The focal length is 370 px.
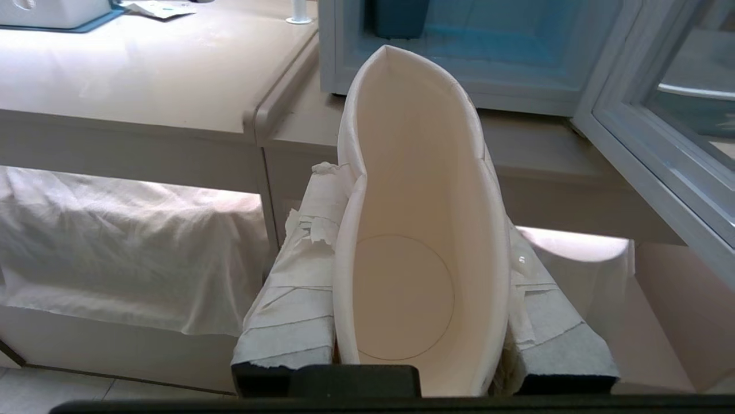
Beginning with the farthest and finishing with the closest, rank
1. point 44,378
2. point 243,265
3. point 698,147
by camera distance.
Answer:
point 44,378
point 243,265
point 698,147

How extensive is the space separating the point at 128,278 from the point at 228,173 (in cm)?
49.6

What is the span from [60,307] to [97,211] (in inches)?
9.28

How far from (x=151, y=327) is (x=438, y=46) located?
80.3 centimetres

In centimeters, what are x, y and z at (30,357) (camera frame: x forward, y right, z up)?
(103.2, -94.7, -41.7)

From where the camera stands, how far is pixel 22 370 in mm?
1080

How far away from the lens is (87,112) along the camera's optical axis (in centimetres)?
47.2

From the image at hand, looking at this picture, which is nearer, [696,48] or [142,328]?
[696,48]

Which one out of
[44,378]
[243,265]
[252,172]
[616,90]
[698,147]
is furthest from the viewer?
[44,378]

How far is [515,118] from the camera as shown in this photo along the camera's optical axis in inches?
20.29

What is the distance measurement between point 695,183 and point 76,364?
1389 millimetres

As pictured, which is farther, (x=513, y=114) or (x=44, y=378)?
(x=44, y=378)

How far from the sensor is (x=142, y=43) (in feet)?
2.188

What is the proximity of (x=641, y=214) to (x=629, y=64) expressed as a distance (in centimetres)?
18.9

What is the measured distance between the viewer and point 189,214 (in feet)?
2.495

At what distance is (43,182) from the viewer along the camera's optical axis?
820 mm

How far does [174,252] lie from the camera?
0.773 m

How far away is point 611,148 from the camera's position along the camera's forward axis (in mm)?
406

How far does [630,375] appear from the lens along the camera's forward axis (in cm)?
76.1

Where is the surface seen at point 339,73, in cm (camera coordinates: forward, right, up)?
(49.6, -3.9, 17.9)

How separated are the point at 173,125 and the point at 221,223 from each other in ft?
1.037

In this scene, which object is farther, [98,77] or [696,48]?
[98,77]

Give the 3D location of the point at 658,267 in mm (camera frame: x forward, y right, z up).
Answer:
(882, 693, -143)
